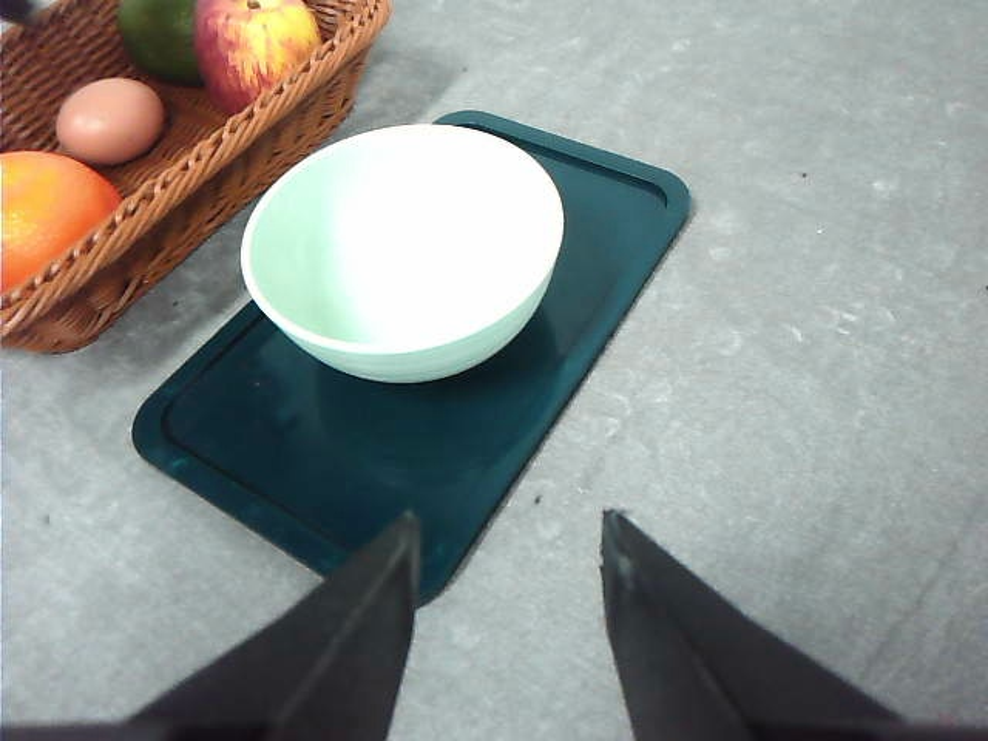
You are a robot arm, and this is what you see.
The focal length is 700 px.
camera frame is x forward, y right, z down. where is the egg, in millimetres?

(385, -217, -137)

